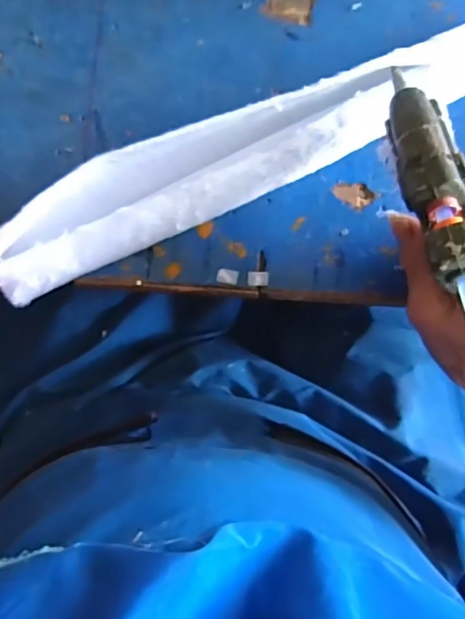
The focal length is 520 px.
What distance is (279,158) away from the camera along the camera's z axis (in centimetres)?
29.9

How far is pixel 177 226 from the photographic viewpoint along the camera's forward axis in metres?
0.30

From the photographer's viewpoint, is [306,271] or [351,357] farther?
[351,357]

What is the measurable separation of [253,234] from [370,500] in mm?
171

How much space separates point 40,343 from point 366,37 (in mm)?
314

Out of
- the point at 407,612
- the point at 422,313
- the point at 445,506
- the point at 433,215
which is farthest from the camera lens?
the point at 445,506

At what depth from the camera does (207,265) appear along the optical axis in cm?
31.8

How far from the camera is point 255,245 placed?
0.32 m

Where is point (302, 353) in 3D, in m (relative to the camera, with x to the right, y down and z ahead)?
(0.053, 0.033, 0.400)

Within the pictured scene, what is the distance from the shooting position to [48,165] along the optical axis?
0.31 metres

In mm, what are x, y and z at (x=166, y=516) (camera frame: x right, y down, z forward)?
(-31, 98, 251)

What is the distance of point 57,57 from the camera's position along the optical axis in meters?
0.32

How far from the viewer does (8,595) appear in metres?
0.19

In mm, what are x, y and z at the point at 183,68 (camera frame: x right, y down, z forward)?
(-30, -148, 320)

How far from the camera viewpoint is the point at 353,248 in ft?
1.06

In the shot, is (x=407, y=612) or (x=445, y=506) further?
(x=445, y=506)

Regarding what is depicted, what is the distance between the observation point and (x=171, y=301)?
431 mm

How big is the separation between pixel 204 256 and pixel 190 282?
1.8 cm

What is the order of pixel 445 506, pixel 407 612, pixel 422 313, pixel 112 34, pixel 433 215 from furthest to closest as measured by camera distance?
pixel 445 506
pixel 112 34
pixel 422 313
pixel 433 215
pixel 407 612

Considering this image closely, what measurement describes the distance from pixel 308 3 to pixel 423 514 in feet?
1.12

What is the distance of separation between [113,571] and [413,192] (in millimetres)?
203

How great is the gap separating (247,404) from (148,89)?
0.693 ft

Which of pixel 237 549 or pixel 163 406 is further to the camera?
pixel 163 406
